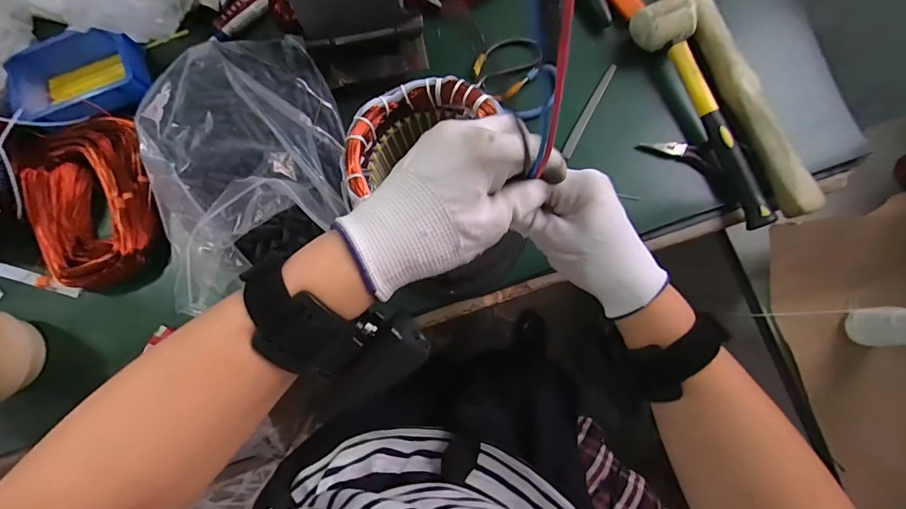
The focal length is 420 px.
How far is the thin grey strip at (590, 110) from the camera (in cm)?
50.5
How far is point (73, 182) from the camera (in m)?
0.478
